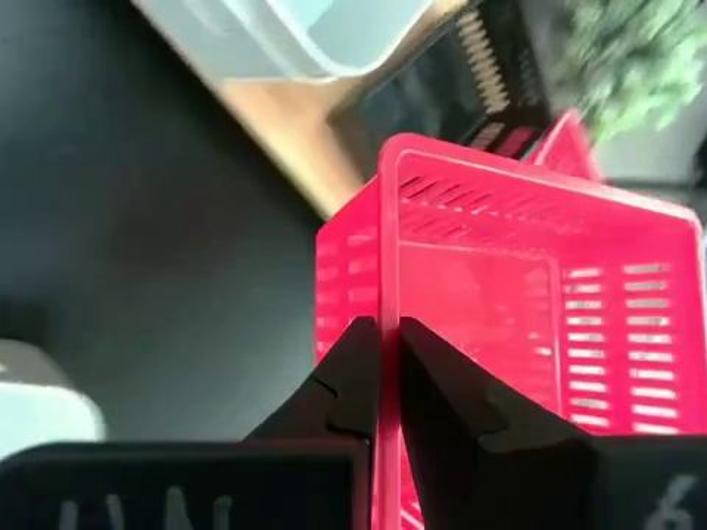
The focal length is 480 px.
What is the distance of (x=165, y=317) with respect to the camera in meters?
0.299

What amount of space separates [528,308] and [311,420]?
0.158 m

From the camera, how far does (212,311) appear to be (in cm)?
31.7

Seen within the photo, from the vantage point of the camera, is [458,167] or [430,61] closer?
[458,167]

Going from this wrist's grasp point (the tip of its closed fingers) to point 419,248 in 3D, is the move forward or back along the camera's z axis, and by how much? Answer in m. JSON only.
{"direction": "forward", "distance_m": 0.071}

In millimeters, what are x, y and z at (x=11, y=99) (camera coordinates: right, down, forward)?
(-166, -80, 232)

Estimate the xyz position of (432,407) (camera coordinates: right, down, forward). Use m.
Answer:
(0.012, 0.022, 0.077)

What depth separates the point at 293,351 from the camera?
1.186 feet

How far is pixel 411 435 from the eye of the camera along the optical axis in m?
0.090

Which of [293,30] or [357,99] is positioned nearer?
[293,30]

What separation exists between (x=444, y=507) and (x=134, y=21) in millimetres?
283

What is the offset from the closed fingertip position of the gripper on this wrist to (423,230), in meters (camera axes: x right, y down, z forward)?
(0.014, -0.031, 0.061)

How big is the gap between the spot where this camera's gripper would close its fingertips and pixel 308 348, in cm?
26.8

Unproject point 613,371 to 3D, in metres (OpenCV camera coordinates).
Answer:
(0.102, 0.042, 0.190)

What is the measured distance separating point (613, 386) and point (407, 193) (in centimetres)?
12.2

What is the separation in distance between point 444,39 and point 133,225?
236 mm

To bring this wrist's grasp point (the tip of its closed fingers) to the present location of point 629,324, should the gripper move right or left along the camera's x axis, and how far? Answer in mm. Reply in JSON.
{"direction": "right", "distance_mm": 97}

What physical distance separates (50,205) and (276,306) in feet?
0.500

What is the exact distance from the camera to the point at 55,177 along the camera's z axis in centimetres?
24.9

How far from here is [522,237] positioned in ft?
0.612

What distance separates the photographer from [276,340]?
1.150 feet

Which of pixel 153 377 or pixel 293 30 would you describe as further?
pixel 153 377

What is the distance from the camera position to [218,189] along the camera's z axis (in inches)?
11.95

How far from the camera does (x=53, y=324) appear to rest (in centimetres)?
26.2

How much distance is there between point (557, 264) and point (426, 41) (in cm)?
19.2

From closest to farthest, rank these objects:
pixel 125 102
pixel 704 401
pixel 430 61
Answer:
pixel 704 401 → pixel 125 102 → pixel 430 61

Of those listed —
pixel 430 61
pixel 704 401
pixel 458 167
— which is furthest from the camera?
pixel 430 61
